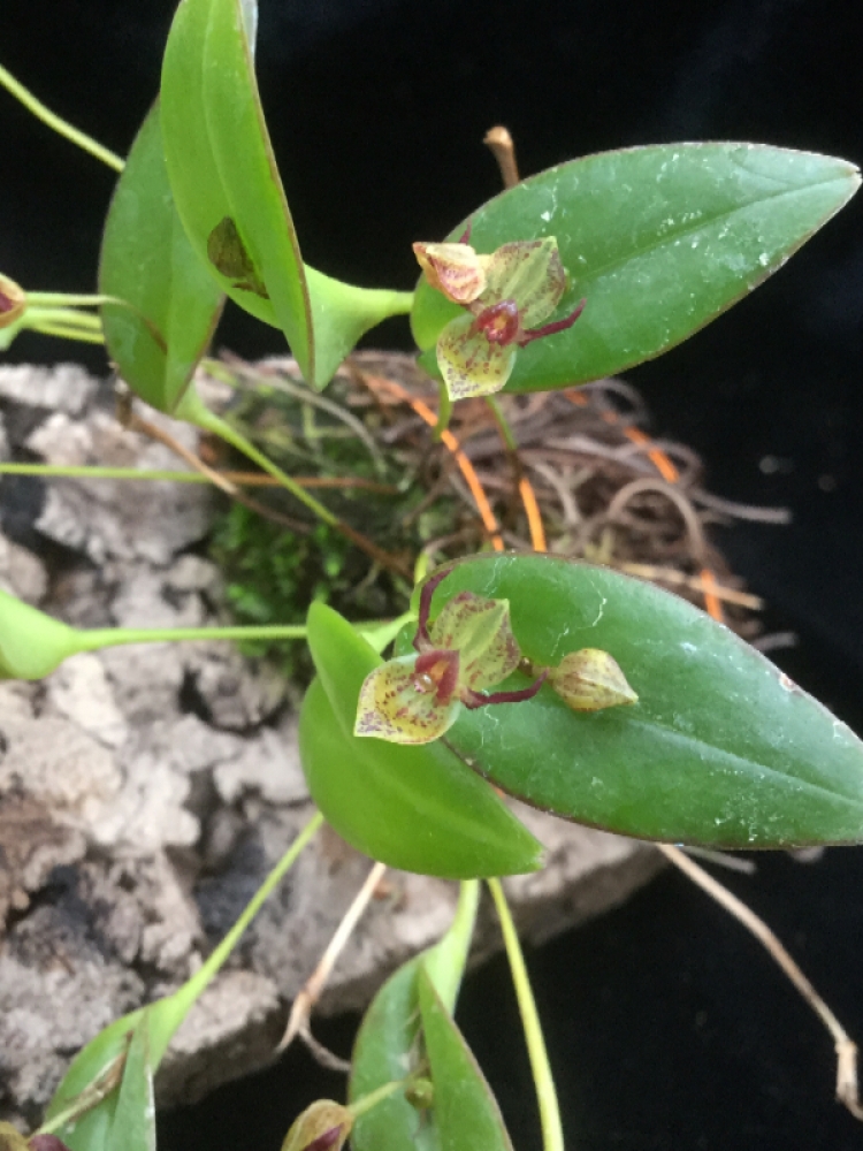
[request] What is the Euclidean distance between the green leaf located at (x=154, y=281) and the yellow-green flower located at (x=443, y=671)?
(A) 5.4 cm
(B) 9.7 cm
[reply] A
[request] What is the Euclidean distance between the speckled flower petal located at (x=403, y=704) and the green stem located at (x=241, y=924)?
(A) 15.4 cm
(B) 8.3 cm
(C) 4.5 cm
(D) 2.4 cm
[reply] C
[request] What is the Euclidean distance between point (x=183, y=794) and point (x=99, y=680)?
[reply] 1.7 cm
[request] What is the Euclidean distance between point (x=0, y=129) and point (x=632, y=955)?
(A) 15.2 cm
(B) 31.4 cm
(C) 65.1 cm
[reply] A
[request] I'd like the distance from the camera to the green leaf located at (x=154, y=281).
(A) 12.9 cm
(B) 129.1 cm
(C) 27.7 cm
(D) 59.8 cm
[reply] A
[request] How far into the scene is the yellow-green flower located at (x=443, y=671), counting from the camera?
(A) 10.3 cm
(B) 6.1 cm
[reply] A
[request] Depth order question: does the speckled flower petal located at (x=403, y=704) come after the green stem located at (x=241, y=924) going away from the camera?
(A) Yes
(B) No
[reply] B
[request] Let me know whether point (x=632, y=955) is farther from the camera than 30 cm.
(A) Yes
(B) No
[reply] B
